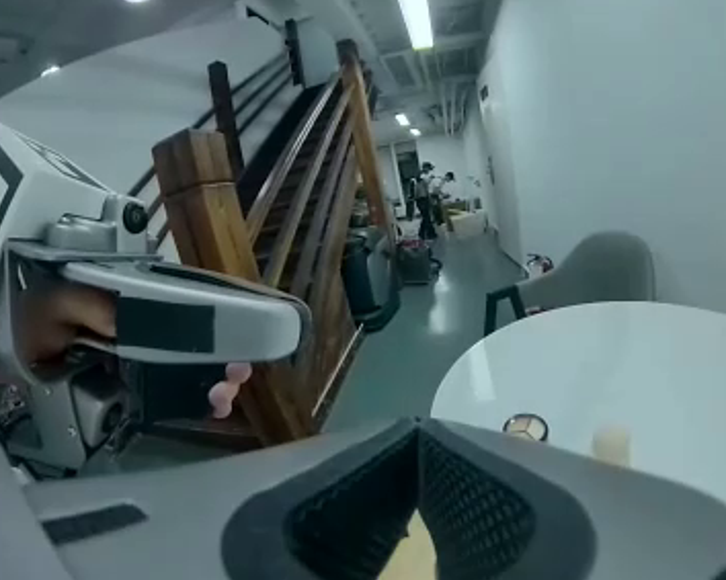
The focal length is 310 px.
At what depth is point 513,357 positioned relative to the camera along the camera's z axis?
0.43m

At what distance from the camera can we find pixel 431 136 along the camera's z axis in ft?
13.55

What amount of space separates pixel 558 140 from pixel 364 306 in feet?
5.44

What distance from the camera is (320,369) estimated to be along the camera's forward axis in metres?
1.63

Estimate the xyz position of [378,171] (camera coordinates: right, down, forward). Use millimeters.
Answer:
(120, -1080, 2692)

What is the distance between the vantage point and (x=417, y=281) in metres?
3.00

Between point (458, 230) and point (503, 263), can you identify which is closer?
point (503, 263)

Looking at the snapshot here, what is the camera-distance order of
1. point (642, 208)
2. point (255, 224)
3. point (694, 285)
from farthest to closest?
1. point (255, 224)
2. point (642, 208)
3. point (694, 285)

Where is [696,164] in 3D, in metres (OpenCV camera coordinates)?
(0.696, -0.261, 0.391)

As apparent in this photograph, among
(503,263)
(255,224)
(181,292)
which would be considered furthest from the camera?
(503,263)

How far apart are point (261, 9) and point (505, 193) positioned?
3.96m

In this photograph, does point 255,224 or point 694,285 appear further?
point 255,224

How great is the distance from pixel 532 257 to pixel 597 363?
1510 mm

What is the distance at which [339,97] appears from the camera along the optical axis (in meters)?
2.25

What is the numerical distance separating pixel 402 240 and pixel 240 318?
2.88 meters

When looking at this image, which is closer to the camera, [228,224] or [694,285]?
[694,285]

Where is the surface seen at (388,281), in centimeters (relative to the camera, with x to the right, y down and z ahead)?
(20.2, -6.4, 245.6)

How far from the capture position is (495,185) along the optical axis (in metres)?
3.01

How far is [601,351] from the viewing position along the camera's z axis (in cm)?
37.3

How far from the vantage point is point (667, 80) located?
0.40m

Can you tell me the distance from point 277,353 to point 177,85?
10.666 feet

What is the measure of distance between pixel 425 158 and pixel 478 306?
9.464 feet

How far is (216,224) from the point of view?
2.691 ft
